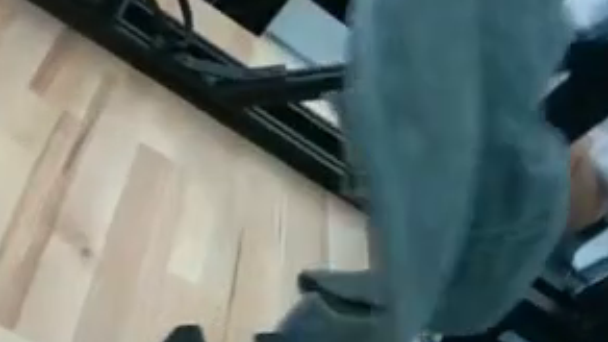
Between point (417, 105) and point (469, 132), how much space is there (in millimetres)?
26

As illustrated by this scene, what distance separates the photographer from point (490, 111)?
0.734 feet

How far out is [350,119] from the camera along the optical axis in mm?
184

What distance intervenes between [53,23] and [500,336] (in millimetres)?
510

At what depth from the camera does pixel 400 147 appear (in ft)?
0.629

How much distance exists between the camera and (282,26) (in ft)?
2.876

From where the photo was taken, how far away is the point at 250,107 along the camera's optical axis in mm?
573

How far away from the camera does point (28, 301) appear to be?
33.2cm

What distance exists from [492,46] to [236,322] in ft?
0.880

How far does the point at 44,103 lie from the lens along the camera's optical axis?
44.1 cm

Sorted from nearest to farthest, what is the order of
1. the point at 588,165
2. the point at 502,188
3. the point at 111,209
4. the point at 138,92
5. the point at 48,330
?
the point at 502,188, the point at 48,330, the point at 111,209, the point at 138,92, the point at 588,165

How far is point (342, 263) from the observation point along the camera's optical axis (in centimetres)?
55.8

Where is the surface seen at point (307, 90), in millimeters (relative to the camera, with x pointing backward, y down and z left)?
(-554, -62, 0)

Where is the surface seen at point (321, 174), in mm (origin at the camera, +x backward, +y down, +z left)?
(-606, 4, -13)

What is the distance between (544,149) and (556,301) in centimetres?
52.7

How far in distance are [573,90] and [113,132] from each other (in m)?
0.336

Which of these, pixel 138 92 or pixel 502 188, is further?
pixel 138 92

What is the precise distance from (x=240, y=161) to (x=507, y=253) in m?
0.338

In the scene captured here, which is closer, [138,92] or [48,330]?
[48,330]

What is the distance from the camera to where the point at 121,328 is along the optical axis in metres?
0.363

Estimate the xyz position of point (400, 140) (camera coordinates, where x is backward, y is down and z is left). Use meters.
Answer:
(-0.192, -0.008, -0.025)

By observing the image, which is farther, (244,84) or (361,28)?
(244,84)

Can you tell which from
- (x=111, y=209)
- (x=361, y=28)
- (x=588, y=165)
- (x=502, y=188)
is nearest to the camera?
(x=361, y=28)
